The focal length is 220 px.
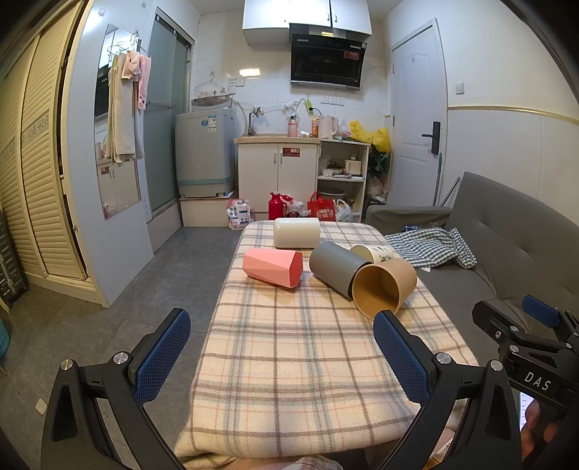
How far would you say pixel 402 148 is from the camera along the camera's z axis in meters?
1.723

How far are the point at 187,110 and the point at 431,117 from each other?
227.1 cm

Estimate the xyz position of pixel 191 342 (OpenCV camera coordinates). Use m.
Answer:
(-0.388, 0.412, 0.850)

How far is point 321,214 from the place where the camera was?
6.231ft

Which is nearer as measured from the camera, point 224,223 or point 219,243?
point 219,243

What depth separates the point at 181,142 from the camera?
1665 millimetres

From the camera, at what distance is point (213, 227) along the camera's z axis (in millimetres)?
2022

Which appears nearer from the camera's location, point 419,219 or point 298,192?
point 419,219

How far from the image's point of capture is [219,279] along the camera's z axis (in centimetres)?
128.8

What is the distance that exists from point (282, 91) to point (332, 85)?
0.525m

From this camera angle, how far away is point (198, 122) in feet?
5.200

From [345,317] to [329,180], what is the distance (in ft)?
6.469

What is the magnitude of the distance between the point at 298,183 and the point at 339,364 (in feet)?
6.076

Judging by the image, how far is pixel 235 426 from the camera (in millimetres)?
169

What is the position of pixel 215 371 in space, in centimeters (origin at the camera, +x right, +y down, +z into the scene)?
(-8.0, 14.9, 23.1)

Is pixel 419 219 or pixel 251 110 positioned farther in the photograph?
pixel 251 110

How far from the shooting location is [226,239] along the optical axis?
5.838 ft
